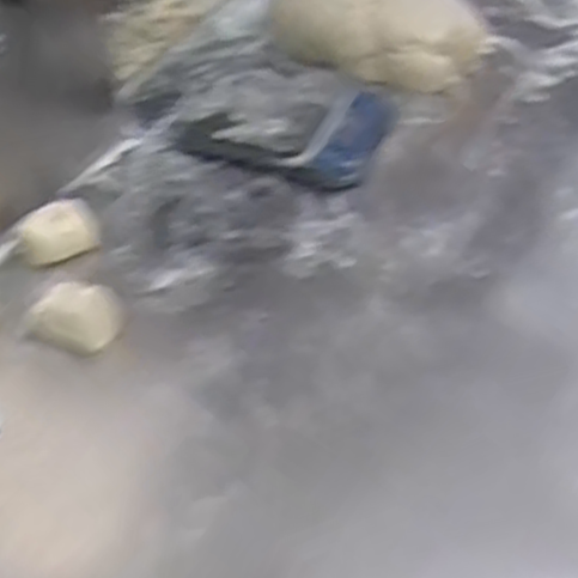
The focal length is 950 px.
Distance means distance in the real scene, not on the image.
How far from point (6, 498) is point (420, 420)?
0.315 metres

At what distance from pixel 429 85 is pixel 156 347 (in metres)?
0.465

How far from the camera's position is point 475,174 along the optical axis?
0.963 meters

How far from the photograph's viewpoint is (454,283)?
84.8 cm

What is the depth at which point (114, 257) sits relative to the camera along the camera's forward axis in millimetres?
887

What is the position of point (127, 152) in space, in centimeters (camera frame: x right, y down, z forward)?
(-16.7, -14.2, 100.2)

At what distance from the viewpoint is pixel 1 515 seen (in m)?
0.707

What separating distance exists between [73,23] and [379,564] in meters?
0.564

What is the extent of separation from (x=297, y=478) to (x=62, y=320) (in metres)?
0.237

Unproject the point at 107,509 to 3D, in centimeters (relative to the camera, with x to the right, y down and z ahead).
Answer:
(-13.3, 16.1, 70.6)

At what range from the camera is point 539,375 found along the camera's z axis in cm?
77.5

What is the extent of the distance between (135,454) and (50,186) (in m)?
0.353

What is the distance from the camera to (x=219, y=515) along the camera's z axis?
27.15 inches

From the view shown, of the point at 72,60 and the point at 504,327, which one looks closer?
the point at 504,327

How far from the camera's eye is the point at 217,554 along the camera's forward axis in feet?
2.188

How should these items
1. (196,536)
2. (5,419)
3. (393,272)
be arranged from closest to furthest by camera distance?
(196,536) < (5,419) < (393,272)

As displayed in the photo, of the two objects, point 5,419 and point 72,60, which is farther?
point 72,60

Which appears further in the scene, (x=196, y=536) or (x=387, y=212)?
(x=387, y=212)

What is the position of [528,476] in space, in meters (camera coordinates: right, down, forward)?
(0.181, 0.142, 0.714)

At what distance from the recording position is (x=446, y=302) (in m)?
0.825

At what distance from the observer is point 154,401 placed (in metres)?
0.766

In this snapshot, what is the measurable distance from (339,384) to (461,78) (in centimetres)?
46.6

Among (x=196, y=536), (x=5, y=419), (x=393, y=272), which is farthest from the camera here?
(x=393, y=272)
